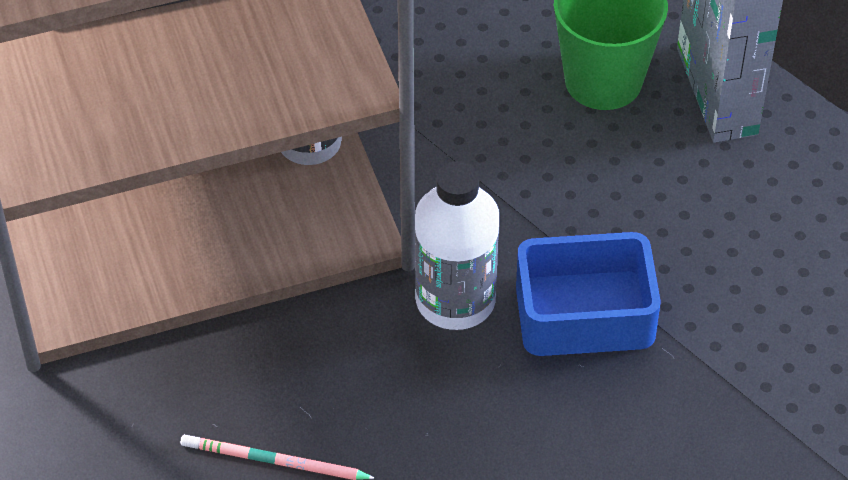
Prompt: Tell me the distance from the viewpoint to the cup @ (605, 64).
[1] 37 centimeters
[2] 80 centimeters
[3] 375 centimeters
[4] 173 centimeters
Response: 4

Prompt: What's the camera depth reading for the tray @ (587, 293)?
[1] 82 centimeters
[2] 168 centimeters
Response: 2

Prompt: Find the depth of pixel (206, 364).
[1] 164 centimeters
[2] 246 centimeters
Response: 1

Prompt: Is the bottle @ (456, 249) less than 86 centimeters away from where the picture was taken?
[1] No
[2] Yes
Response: 1

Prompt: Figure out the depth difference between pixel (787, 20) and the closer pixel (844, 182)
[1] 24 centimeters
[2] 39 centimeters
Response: 2

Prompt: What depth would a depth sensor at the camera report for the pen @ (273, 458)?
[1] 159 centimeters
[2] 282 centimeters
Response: 1

